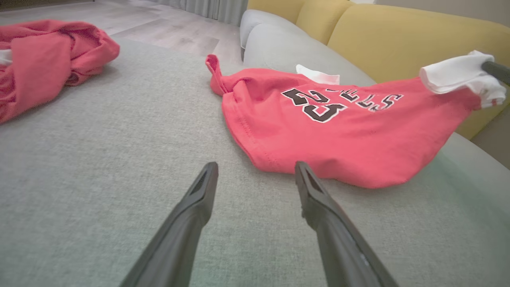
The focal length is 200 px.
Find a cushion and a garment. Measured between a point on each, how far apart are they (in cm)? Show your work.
Cushion: pixel (279, 50), depth ≈ 74.7 cm
Garment: pixel (367, 132), depth ≈ 22.8 cm
Offset in the image plane ≈ 37.4 cm
Depth offset = 74.7 − 22.8 = 51.9 cm
Straight-line distance = √(offset in the image plane² + depth offset²) = √(37.4² + 51.9²) = 64.0 cm
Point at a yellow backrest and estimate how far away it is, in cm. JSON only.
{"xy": [392, 39], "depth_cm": 87.1}
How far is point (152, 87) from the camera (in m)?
0.231
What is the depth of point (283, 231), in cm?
14.9
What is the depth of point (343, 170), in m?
0.184
